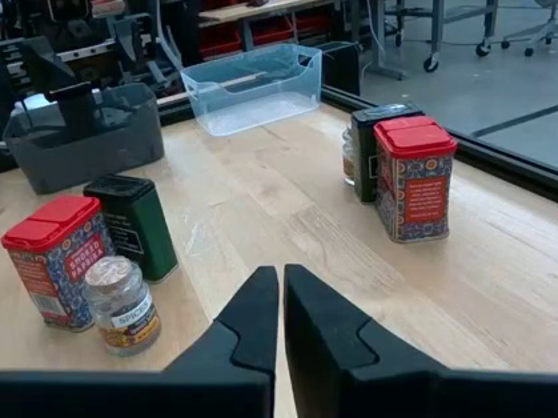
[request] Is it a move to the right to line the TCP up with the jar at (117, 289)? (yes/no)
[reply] no
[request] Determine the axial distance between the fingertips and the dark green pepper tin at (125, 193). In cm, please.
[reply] 20.8 centimeters in the pointing direction.
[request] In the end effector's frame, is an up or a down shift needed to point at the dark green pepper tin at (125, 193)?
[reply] The gripper should go down.
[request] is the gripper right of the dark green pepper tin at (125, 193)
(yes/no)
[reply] yes
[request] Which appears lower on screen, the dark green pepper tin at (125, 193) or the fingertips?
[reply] The fingertips are lower in the picture.
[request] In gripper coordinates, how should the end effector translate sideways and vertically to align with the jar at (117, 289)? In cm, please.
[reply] It's 8.5 centimeters to the left and 8.8 centimeters down.
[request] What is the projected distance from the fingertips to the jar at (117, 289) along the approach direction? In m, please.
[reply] Approx. 0.140 meters.
